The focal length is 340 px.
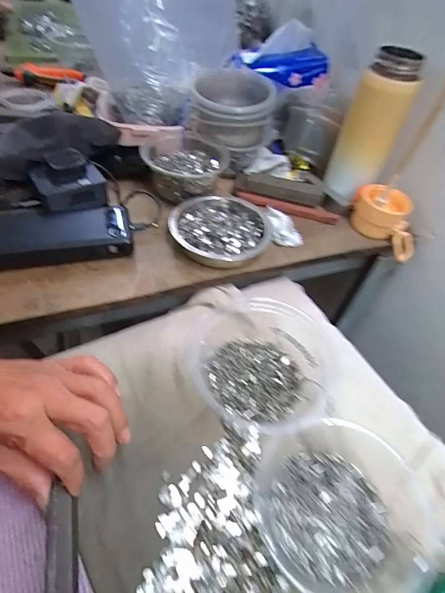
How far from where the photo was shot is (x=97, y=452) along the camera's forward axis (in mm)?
231

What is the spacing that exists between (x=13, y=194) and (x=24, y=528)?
404 millimetres

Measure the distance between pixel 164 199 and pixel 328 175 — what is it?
0.241 metres

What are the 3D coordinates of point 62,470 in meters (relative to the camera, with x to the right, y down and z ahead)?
(-0.103, 0.112, 0.222)

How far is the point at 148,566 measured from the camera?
242 millimetres

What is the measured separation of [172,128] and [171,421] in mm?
424

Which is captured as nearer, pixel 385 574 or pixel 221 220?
pixel 385 574

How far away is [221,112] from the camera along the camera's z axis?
0.457 metres

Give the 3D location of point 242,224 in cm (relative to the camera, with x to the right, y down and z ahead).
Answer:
(2.6, -9.1, 43.8)

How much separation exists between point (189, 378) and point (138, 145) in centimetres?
38.1

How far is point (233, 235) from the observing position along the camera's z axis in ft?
1.361

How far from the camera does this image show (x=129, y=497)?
0.271 m

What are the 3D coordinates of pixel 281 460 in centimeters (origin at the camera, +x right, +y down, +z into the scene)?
(5.1, 14.1, 29.5)

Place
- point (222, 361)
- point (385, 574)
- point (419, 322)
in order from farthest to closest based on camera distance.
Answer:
1. point (419, 322)
2. point (222, 361)
3. point (385, 574)

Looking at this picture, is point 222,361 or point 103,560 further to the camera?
point 222,361

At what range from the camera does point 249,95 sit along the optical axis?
563 millimetres

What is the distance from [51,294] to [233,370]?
20.6cm

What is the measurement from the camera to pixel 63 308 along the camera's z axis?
355 mm

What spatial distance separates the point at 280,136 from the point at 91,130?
0.311 m

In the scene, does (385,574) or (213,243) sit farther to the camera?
(213,243)

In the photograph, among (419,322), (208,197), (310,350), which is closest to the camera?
(310,350)

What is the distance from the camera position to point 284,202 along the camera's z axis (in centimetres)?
50.0

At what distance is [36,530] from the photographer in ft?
0.830
